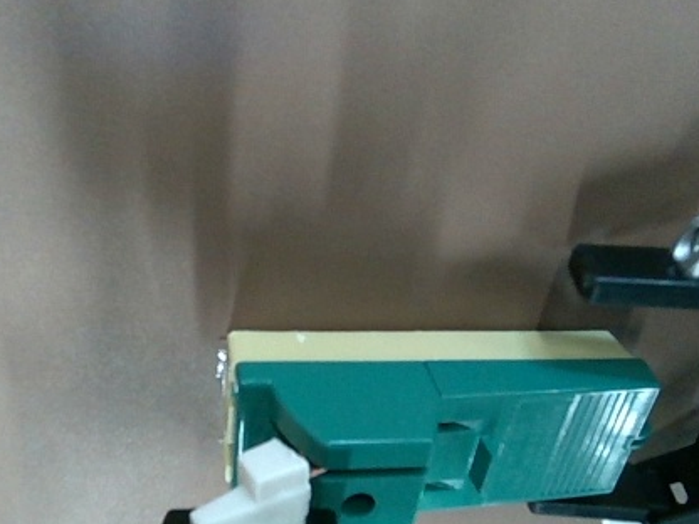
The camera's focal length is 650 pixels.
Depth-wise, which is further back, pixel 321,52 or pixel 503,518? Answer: My answer is pixel 503,518.
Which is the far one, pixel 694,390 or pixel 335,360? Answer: Probably pixel 694,390.
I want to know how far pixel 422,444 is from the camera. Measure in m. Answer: It's 0.152 meters away.
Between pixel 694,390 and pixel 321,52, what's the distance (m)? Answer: My estimate is 0.172 meters.
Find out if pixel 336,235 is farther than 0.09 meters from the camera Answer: yep
